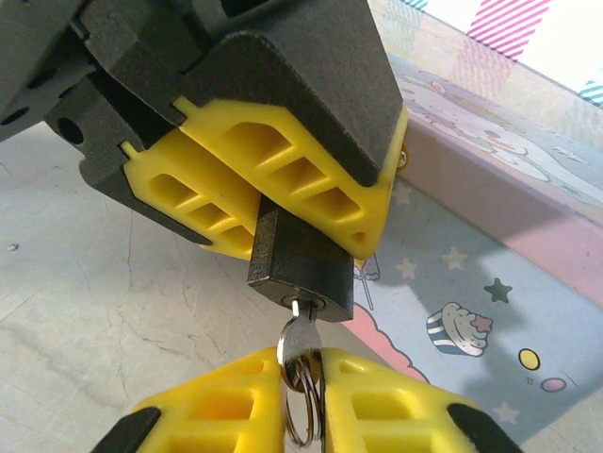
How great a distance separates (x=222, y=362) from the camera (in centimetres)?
15.5

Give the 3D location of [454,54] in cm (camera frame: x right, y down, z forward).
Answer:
(18.8, -20.7, 43.9)

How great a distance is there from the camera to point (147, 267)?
0.593 feet

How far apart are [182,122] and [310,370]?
0.195 ft

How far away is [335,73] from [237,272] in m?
0.136

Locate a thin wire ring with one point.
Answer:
(301, 425)

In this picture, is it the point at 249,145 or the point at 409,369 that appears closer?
the point at 249,145

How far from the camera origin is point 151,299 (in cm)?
17.0

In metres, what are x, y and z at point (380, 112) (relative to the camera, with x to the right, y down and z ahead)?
(0.018, -0.025, 0.079)

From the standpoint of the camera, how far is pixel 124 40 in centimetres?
5.2

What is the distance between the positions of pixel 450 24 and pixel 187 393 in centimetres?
62.3

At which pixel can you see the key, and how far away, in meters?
[299, 342], 0.085 meters

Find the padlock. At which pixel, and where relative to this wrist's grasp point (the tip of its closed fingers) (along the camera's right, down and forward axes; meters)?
(301,266), offset (-0.001, -0.026, -0.010)

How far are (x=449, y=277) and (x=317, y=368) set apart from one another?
5.0 cm

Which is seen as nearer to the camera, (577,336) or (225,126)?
(225,126)

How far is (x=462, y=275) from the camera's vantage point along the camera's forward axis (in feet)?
0.349

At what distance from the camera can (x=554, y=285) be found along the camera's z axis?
3.55 inches

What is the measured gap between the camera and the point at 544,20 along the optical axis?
440 mm

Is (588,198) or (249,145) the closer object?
(249,145)

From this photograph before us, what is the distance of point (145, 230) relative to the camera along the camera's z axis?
19.6cm
